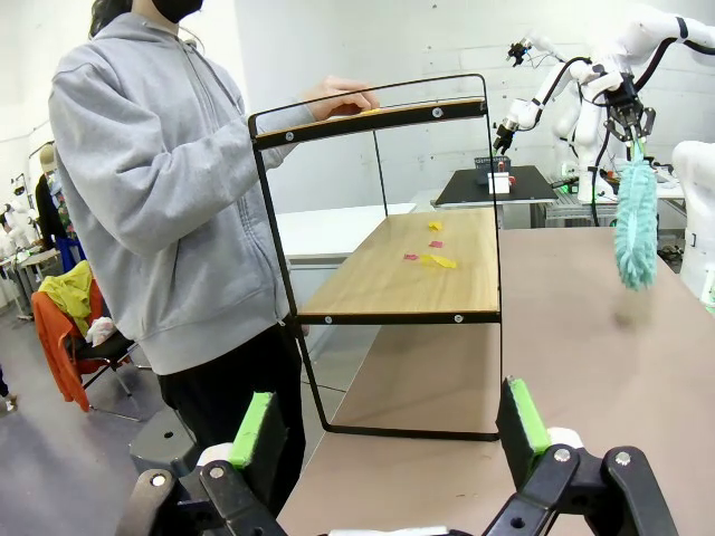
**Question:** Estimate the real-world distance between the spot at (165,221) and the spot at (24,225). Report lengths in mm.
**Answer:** 4061 mm

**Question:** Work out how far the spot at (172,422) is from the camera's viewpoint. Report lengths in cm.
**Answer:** 119.6 cm

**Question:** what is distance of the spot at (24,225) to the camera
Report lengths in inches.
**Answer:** 118.5 in

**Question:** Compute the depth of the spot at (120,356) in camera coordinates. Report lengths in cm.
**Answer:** 177.9 cm

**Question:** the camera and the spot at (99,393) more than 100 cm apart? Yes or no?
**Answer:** yes

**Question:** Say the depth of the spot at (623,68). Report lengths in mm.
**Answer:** 650 mm

